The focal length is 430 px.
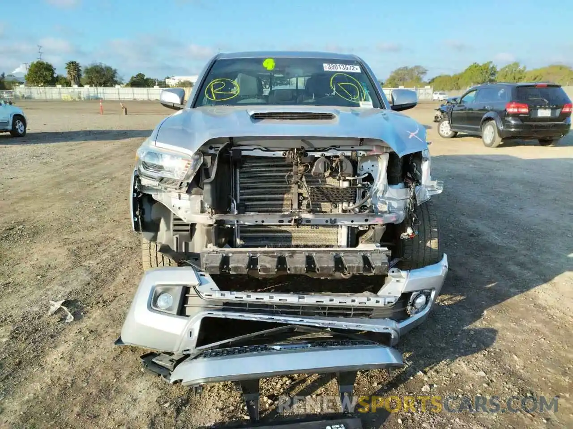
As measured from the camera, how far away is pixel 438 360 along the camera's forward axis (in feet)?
9.40

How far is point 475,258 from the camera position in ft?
14.7

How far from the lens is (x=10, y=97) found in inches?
2035

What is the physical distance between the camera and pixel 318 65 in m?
4.40

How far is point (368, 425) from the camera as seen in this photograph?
7.52 ft

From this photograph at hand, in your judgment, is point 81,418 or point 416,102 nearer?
point 81,418

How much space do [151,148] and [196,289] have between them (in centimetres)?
95

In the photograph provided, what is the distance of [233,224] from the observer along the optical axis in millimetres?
2684

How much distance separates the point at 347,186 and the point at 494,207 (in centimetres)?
443

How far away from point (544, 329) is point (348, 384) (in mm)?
1859

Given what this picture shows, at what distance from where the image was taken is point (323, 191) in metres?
2.82

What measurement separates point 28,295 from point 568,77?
55715mm

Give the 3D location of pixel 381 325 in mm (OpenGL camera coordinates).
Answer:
(546, -639, -2482)

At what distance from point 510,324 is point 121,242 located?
386 cm

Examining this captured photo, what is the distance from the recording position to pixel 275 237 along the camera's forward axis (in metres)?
2.84

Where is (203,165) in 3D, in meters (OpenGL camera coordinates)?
(-0.51, 0.30, -2.63)

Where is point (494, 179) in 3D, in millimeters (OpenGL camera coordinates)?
(3940, 656, -8172)

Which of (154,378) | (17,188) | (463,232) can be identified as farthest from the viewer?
(17,188)

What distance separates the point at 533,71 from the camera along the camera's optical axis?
54.2 m

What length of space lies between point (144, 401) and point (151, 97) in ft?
204

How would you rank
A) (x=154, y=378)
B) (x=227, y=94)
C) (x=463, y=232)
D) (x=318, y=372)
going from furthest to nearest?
(x=463, y=232)
(x=227, y=94)
(x=154, y=378)
(x=318, y=372)

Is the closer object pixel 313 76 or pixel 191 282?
pixel 191 282

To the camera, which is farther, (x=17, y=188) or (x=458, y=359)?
(x=17, y=188)
